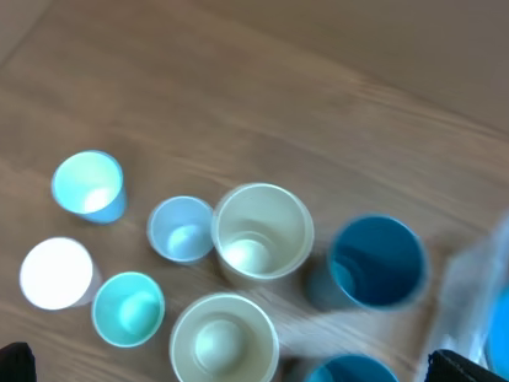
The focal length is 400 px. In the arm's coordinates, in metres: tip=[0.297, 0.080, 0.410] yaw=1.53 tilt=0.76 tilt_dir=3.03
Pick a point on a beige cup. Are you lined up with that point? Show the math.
Beige cup: at (223, 339)
Going straight down, the gripper lands at: (208, 349)
Gap right in the image: about 0.017 m
Gap up in the image: about 0.013 m
Image right, in the arm's axes = (cos(yaw), sin(yaw)) = (cos(1.53), sin(1.53)) = (0.041, 0.999)
Image up, in the arm's axes = (-sin(yaw), cos(yaw)) = (-0.999, 0.041)
Move = gap right * image right + gap up * image up = 0.017 * (0.041, 0.999) + 0.013 * (-0.999, 0.041) = (-0.012, 0.018) m
Goal = tip + move = (0.297, 0.080) + (-0.012, 0.018) = (0.285, 0.098) m
Length of the move = sqrt((-0.012)^2 + 0.018^2) = 0.022 m
Lined up (within 0.02 m)? 0.022 >= 0.02, so no
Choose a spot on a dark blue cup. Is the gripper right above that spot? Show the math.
Dark blue cup: at (370, 272)
Going straight down, the gripper lands at: (208, 349)
Gap right in the image: about 0.185 m
Gap up in the image: about 0.090 m
Image right, in the arm's axes = (cos(yaw), sin(yaw)) = (cos(1.53), sin(1.53)) = (0.041, 0.999)
Image up, in the arm's axes = (-sin(yaw), cos(yaw)) = (-0.999, 0.041)
Move = gap right * image right + gap up * image up = 0.185 * (0.041, 0.999) + 0.090 * (-0.999, 0.041) = (-0.082, 0.189) m
Goal = tip + move = (0.297, 0.080) + (-0.082, 0.189) = (0.215, 0.269) m
Length of the move = sqrt((-0.082)^2 + 0.189^2) = 0.206 m
Lined up (within 0.02 m)? 0.206 >= 0.02, so no
